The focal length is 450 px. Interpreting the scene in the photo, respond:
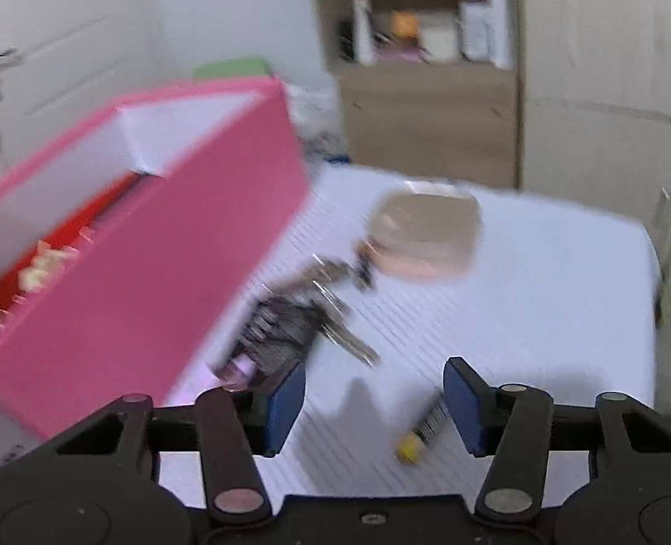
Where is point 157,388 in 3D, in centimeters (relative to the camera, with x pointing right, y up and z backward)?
(-11.0, -7.0, -25.8)

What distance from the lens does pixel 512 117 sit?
3.104 ft

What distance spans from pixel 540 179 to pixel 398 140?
37.4 centimetres

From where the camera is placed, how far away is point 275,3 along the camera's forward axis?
134.5cm

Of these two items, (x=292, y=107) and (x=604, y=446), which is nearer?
(x=604, y=446)

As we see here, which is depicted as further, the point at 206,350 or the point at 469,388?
the point at 206,350

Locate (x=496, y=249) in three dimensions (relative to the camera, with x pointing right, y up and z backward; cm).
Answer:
(11.6, 1.7, -31.5)

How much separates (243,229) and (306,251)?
0.055 m

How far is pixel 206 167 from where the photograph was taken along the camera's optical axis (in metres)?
0.270

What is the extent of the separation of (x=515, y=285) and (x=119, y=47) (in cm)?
166.9

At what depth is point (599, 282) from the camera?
0.274 m

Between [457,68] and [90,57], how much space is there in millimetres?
1226

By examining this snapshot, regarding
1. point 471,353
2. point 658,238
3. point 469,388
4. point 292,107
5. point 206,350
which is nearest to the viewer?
point 469,388

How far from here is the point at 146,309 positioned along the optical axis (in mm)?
242

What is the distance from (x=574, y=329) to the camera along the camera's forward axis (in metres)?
0.250

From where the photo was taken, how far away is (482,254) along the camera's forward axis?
0.314 meters

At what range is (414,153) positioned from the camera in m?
1.136

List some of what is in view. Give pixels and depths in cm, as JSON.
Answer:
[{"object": "small yellow-capped tube", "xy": [420, 432], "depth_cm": 21.9}]
